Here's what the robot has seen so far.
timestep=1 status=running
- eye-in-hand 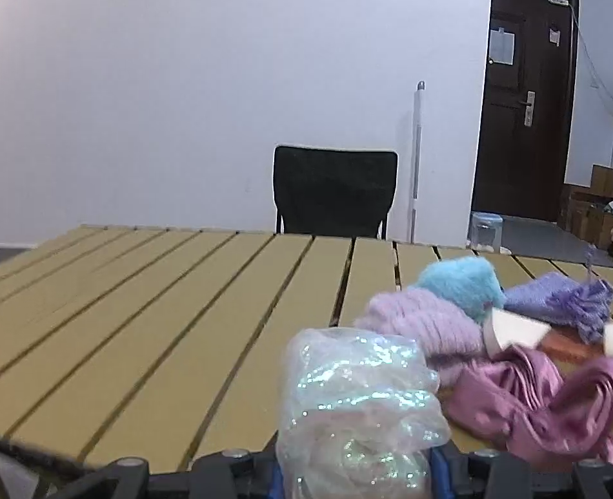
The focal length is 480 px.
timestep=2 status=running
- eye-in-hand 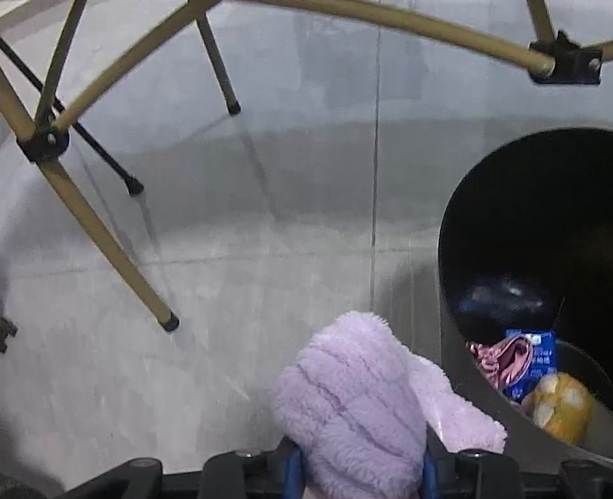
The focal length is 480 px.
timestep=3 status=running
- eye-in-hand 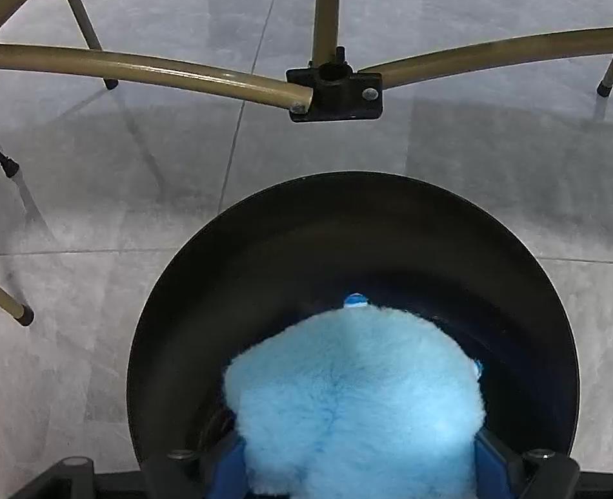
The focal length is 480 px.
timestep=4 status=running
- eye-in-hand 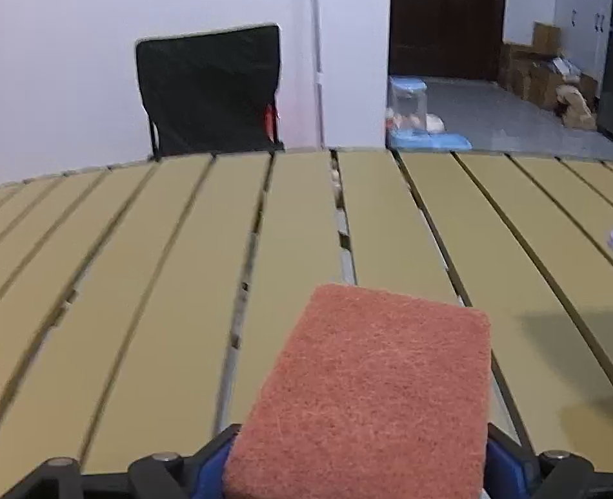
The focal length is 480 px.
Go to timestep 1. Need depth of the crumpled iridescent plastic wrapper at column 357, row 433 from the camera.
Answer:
about 0.11 metres
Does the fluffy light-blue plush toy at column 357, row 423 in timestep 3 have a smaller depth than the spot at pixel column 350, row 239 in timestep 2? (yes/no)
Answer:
yes
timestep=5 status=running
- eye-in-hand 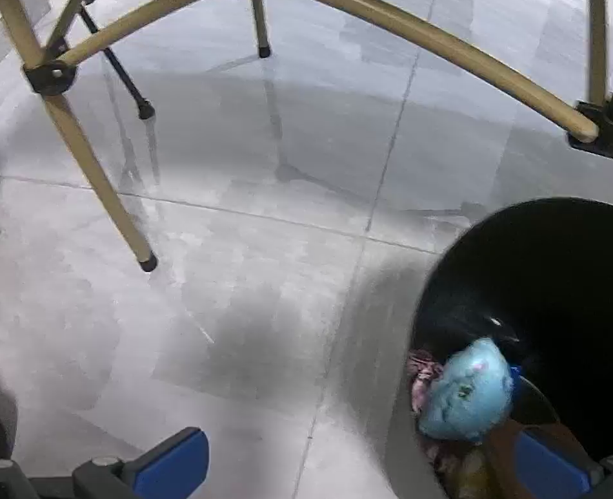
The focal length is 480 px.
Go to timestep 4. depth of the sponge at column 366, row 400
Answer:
about 0.13 metres
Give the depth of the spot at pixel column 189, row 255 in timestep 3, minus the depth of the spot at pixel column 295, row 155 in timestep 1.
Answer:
-1.18 metres
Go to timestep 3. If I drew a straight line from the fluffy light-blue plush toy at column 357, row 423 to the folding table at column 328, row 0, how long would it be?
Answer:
about 0.24 metres
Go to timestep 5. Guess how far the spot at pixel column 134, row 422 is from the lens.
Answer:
about 0.49 metres
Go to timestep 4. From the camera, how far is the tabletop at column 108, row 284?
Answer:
about 0.29 metres
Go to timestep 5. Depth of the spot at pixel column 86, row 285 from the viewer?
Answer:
about 0.58 metres
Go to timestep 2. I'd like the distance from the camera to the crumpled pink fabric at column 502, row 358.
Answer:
about 0.43 metres
